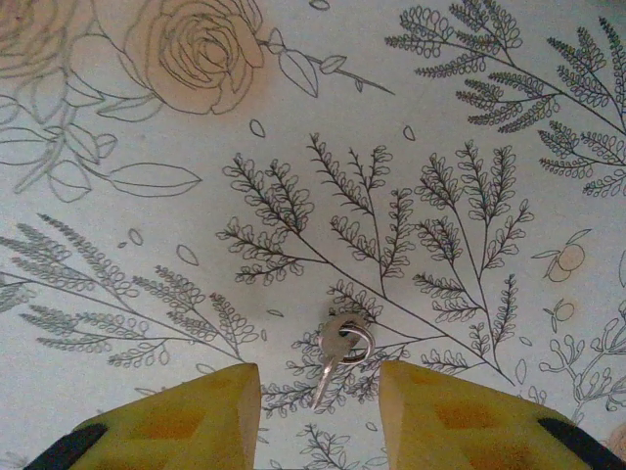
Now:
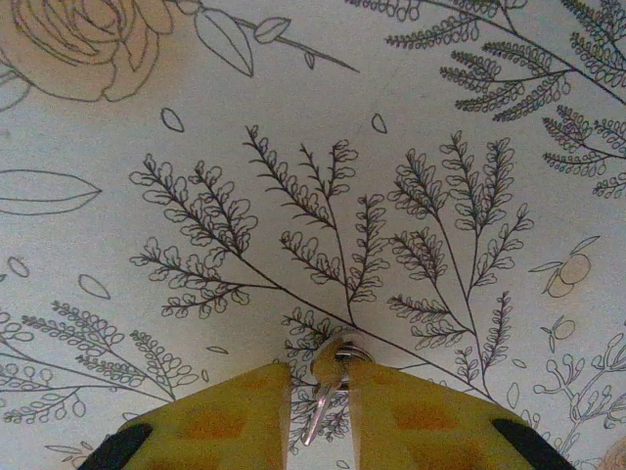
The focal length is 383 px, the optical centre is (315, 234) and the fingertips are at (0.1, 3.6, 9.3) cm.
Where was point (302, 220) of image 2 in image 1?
[348, 207]
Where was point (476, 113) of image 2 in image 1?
[485, 126]
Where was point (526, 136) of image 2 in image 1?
[525, 144]
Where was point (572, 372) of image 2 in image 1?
[574, 353]
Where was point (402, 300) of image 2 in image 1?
[425, 277]
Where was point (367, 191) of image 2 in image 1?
[398, 185]
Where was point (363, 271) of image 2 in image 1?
[394, 251]
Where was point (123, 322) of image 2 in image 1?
[206, 285]
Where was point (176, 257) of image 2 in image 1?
[250, 233]
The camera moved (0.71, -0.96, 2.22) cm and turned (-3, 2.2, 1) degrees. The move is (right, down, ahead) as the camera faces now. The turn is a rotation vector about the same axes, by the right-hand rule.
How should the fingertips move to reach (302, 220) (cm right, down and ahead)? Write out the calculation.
Match in image 1: (348, 207)
Lens distortion: small
Without the rotation = (348, 207) rotated by (3, -2.2, -1) degrees = (333, 186)
Parallax in y = 186 − 220 = -34 px
Pixels from centre = 186 − 234 = -48 px
Depth = (focal length × move down − pixels from centre × move ahead) ÷ parallax = (383 × (-0.96) − (-48) × 2.22) ÷ (-34) = (-367.68 − (-106.56)) ÷ (-34) = -261.12 ÷ (-34) = 7.7 cm
Right of the camera = (x − centre x) × depth ÷ focal length = (302 − 315) × 7.7 ÷ 383 = -0.3 cm
Down from the camera = (y − centre y) × depth ÷ focal length = (220 − 234) × 7.7 ÷ 383 = -0.3 cm
Offset = (right, down, depth) − fingertips = (-0.3, -0.3, 7.7) − (0.1, 3.6, 9.3) = (-0.4, -3.9, -1.6) cm
If I closed now, would that point be between the fingertips? no
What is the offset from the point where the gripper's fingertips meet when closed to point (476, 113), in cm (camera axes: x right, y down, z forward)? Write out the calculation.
Match in image 1: (485, 126)
Lens distortion: small
Without the rotation = (485, 126) rotated by (3, -2.2, -1) degrees = (468, 103)
Parallax in y = 103 − 113 = -10 px
Pixels from centre = 103 − 234 = -131 px
Depth = (focal length × move down − pixels from centre × move ahead) ÷ parallax = (383 × (-0.96) − (-131) × 2.22) ÷ (-10) = (-367.68 − (-290.82)) ÷ (-10) = -76.86 ÷ (-10) = 7.7 cm
Right of the camera = (x − centre x) × depth ÷ focal length = (476 − 315) × 7.7 ÷ 383 = 3.2 cm
Down from the camera = (y − centre y) × depth ÷ focal length = (113 − 234) × 7.7 ÷ 383 = -2.4 cm
Offset = (right, down, depth) − fingertips = (3.2, -2.4, 7.7) − (0.1, 3.6, 9.3) = (3.1, -6.0, -1.6) cm
If I closed now, would that point be between the fingertips? no
